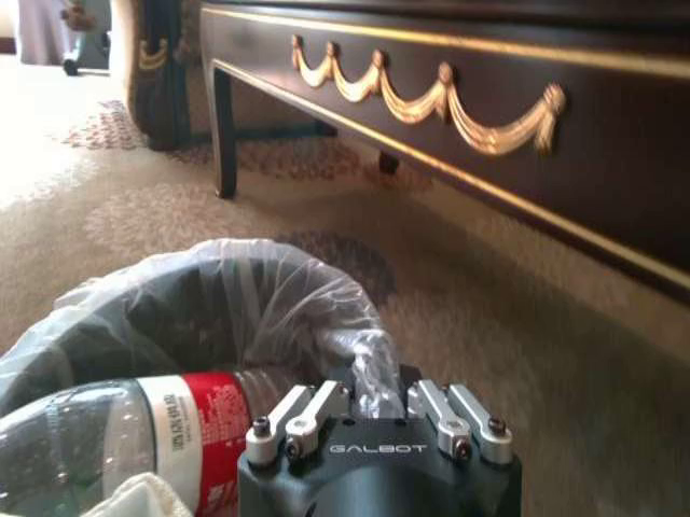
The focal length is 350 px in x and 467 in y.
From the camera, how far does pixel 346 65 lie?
1.563 ft

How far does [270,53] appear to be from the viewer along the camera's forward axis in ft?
2.12

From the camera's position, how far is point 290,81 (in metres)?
0.61

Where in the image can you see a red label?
(220, 425)

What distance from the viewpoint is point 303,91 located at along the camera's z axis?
57.9cm

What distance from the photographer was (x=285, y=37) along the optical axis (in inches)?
23.45
